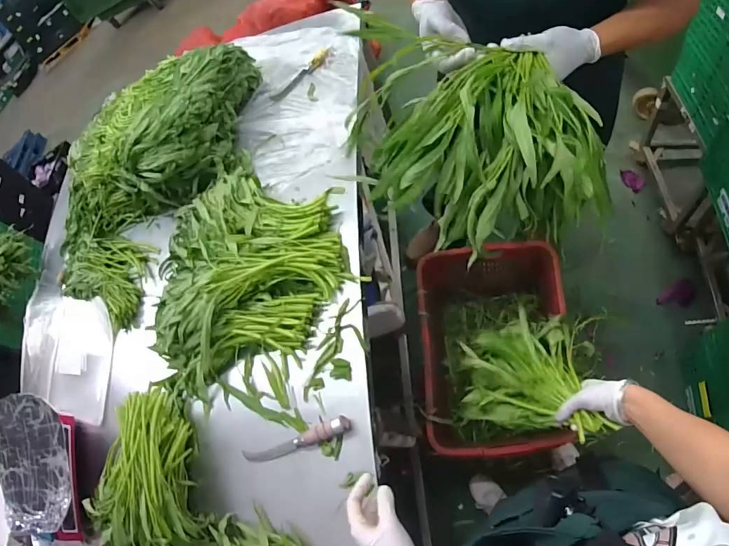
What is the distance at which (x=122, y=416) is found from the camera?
0.66m

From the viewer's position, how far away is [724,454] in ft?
0.96

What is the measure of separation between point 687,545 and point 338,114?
906mm

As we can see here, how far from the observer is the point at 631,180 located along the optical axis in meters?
1.48

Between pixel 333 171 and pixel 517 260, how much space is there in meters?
0.68

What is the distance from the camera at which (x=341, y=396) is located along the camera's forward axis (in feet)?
2.17

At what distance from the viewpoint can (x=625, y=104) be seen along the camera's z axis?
1.54 m

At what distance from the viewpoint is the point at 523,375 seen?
0.59m

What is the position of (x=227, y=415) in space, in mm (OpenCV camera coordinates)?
(-251, 240, 713)

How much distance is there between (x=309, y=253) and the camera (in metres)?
0.72

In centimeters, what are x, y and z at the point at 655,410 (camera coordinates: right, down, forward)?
(33.8, 15.7, 40.5)

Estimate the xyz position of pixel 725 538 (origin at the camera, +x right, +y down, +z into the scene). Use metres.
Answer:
(0.205, 0.154, 0.149)

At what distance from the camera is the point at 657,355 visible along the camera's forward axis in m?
1.21

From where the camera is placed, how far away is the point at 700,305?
3.907ft
